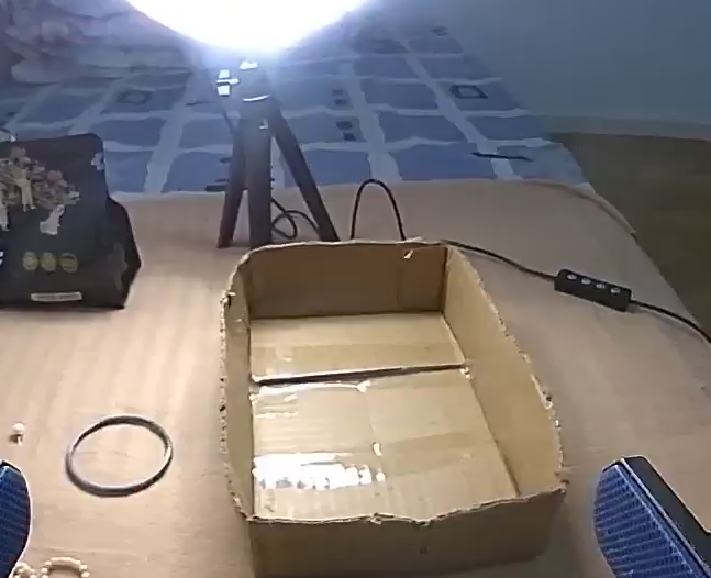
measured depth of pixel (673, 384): 0.473 m
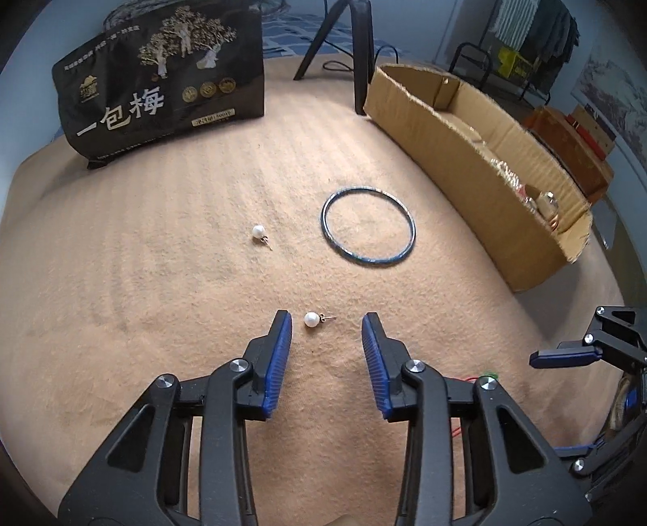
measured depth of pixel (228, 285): 0.143 m
